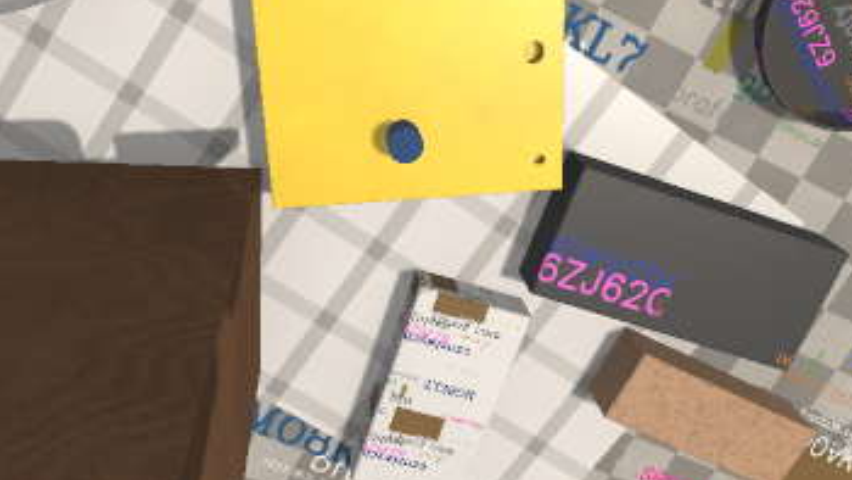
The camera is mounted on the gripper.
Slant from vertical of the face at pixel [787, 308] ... 90 degrees
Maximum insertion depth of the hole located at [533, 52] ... 0.6 cm
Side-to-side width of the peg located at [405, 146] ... 1.3 cm
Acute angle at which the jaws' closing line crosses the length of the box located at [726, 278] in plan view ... 19 degrees
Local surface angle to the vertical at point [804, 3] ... 90 degrees
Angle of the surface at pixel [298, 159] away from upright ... 90 degrees
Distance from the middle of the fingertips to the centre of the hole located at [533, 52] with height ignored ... 6.2 cm
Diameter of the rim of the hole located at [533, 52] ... 0.9 cm
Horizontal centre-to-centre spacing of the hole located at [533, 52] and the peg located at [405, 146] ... 5.9 cm
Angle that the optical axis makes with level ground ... 69 degrees
